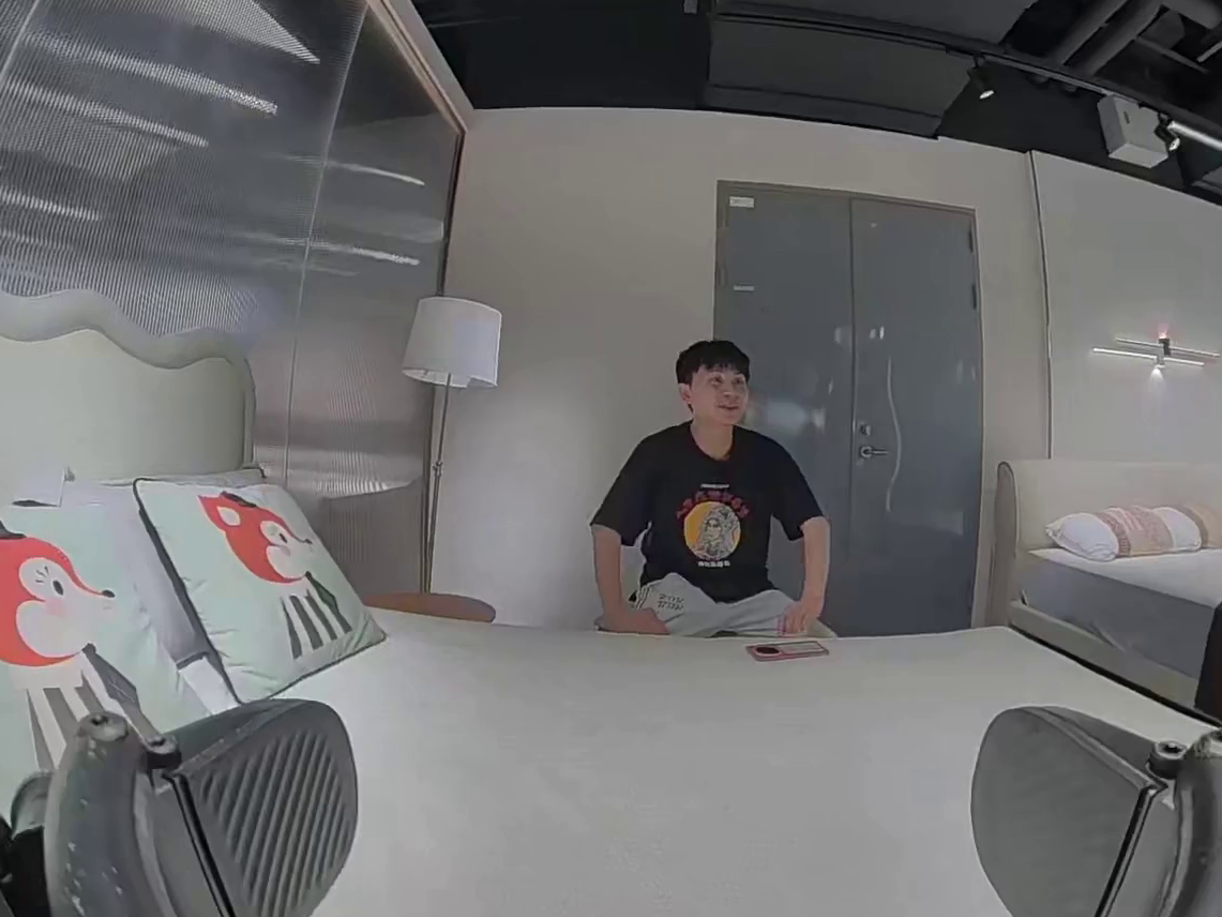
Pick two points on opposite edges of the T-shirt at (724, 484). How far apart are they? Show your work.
Real size ≈ 51.6 cm
Edge pixels: (658, 578), (761, 433)
Size in the image = √((761 - 658)² + (578 - 433)²) = 178 px
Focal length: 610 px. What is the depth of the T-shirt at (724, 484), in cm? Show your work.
Distance from the camera = focal length × real size / size in the image = 610 × 51.6 / 178 = 176.8 cm
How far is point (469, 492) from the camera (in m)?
2.794
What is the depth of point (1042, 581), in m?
2.476
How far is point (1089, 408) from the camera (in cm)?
293.3
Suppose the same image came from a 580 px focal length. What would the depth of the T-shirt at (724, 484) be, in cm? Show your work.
Distance from the camera = focal length × real size / size in the image = 580 × 51.6 / 178 = 168.1 cm
